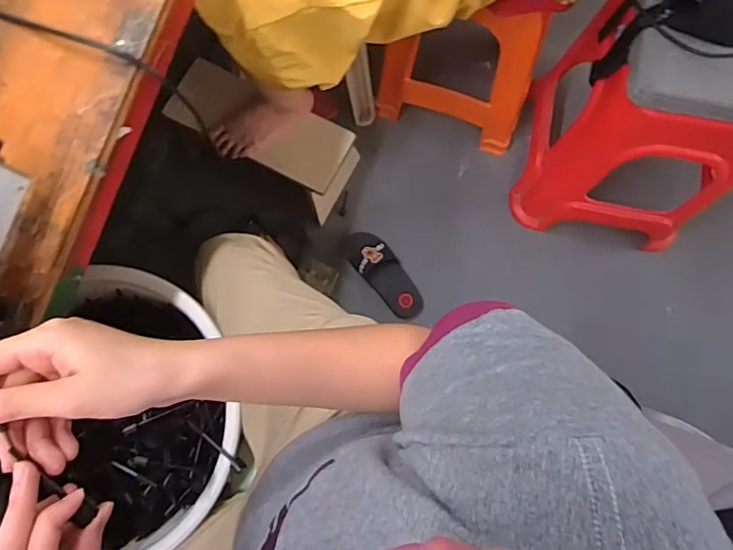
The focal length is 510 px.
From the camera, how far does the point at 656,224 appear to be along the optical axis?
1053mm

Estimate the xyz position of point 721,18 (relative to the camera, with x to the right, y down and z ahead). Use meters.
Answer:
(0.485, -0.349, 0.681)

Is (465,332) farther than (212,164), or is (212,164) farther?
(212,164)

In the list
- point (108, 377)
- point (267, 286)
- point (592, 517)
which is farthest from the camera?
point (267, 286)

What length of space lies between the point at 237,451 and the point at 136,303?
259 millimetres

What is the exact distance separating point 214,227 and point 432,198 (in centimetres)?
52.3

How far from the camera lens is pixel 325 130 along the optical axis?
3.428 ft

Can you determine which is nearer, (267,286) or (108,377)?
(108,377)

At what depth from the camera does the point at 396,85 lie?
1.124 m

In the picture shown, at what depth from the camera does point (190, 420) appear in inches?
23.99

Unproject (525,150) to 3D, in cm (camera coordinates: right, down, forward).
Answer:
(37.4, -29.3, 118.9)

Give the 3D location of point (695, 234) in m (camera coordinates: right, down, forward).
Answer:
(0.800, -0.098, 1.215)

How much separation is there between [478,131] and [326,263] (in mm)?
474

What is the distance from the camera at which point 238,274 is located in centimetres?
65.8

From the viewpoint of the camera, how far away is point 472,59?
3.945ft

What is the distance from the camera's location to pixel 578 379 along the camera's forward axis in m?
0.258

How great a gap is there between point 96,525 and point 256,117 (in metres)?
0.862

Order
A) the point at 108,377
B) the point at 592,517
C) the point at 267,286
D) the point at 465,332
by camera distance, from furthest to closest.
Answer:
the point at 267,286 → the point at 465,332 → the point at 108,377 → the point at 592,517

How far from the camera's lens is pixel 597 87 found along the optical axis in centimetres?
86.8

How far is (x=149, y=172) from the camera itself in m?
1.145

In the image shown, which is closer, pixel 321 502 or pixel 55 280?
pixel 321 502

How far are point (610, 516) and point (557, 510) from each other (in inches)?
0.73

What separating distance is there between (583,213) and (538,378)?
915mm
